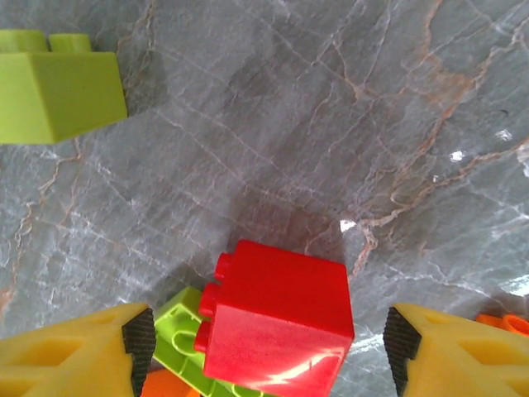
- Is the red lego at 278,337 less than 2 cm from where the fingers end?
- Yep.
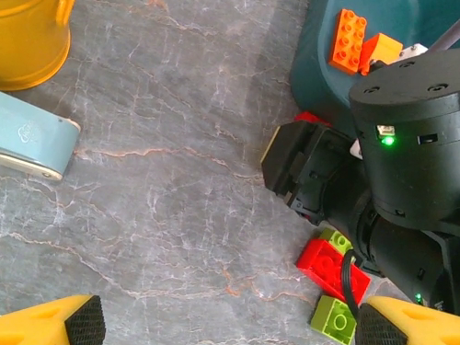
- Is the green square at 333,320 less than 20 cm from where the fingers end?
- Nope.
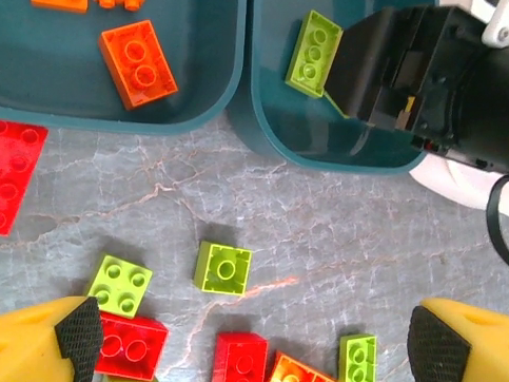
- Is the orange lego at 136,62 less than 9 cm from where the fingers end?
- Nope.
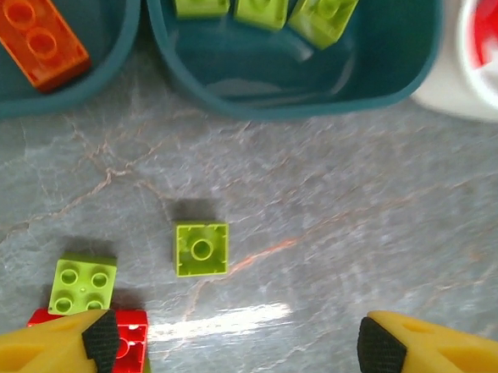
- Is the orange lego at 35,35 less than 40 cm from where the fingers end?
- Yep.
